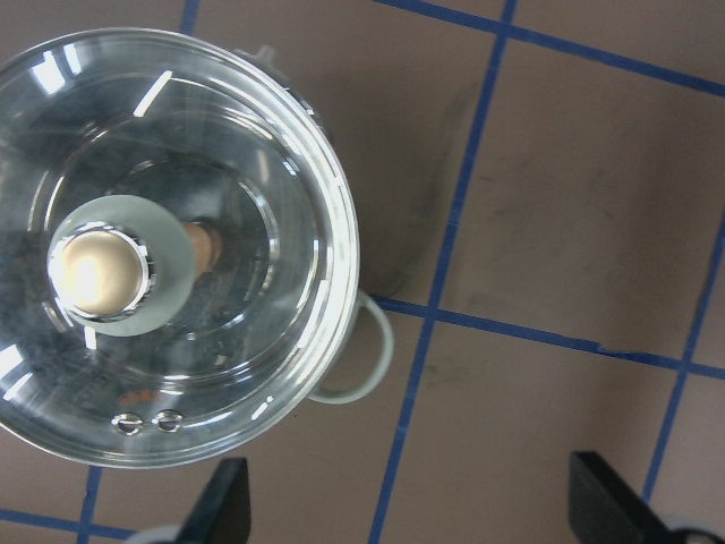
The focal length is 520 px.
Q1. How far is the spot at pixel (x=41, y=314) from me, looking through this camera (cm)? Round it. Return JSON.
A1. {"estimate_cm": 29}

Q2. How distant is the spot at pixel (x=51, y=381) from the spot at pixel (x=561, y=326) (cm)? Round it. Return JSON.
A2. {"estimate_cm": 37}

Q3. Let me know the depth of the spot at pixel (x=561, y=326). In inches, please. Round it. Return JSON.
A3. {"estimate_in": 17}

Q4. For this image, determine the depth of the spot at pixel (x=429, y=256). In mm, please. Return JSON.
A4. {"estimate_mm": 420}

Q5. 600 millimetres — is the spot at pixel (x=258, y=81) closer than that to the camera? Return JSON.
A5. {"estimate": true}

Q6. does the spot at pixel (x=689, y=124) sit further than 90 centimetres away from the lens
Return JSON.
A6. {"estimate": false}

